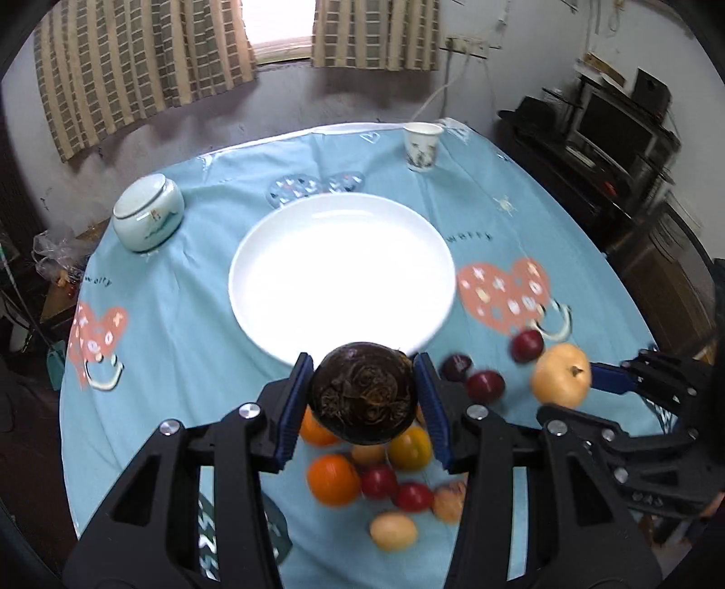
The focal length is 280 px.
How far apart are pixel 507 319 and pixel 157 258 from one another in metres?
0.503

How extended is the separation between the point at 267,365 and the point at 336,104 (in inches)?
40.62

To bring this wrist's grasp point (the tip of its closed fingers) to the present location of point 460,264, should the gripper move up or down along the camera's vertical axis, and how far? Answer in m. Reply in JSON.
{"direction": "up", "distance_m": 0.065}

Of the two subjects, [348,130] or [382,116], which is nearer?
[348,130]

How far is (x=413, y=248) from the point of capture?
1.154 feet

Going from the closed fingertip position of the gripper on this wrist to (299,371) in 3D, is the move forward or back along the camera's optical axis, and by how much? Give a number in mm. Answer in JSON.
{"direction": "back", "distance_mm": 31}

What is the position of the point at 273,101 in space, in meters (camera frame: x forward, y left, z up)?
(0.833, 0.330, 0.694)

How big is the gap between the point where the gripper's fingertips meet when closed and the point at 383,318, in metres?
0.168

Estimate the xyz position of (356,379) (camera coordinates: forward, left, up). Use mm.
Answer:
(100, 2, -34)

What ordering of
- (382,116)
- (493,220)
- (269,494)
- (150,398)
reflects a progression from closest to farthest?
1. (269,494)
2. (150,398)
3. (493,220)
4. (382,116)

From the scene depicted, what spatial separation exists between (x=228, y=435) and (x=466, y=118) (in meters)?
1.407

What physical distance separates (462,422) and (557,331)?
31.3 centimetres

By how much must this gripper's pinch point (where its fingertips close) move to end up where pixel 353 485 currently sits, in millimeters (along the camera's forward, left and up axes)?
(48, 7, -120)

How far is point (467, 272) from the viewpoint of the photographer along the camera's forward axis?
0.342 metres

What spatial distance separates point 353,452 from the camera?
0.685 ft

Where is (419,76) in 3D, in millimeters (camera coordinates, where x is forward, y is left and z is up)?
(881, -232, 861)

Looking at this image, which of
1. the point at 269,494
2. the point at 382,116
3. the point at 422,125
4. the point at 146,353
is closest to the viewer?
the point at 269,494

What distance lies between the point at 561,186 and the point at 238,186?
1.110 metres

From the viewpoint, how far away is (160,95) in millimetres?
557

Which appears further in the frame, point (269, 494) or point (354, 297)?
point (354, 297)

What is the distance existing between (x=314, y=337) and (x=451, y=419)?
0.220 meters

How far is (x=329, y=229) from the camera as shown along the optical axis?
14.61 inches

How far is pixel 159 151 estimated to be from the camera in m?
0.784

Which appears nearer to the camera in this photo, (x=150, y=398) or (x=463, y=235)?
(x=150, y=398)

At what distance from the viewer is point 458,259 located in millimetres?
354

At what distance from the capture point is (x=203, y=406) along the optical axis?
9.08 inches

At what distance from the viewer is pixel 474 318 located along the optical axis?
30.4cm
